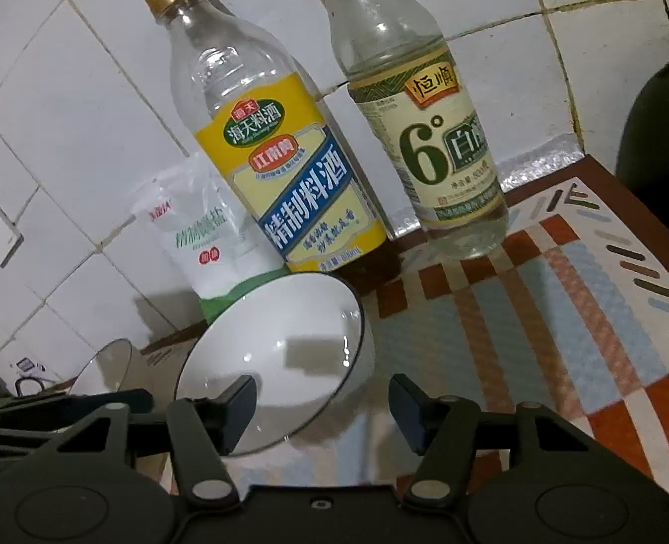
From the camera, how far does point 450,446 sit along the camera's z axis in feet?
0.222

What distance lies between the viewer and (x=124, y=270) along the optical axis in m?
0.339

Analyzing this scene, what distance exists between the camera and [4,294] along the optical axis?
35.5cm

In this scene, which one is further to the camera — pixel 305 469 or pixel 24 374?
pixel 24 374

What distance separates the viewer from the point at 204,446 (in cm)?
6.7

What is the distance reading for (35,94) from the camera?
0.215 metres

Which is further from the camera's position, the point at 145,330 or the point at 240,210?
the point at 145,330

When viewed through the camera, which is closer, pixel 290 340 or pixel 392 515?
pixel 392 515

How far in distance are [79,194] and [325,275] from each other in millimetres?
260

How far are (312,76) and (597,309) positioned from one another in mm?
234

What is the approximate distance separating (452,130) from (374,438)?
0.571 ft

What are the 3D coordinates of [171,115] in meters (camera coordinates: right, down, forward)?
(-0.124, -0.123, 0.248)

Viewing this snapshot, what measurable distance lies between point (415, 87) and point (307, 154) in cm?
7.4

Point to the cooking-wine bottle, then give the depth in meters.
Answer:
(277, 164), 0.211 meters

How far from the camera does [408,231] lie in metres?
0.302

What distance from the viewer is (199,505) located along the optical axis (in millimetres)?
49

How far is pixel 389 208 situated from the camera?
0.974ft

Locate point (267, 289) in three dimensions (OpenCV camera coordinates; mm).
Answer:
(-42, 11, 229)
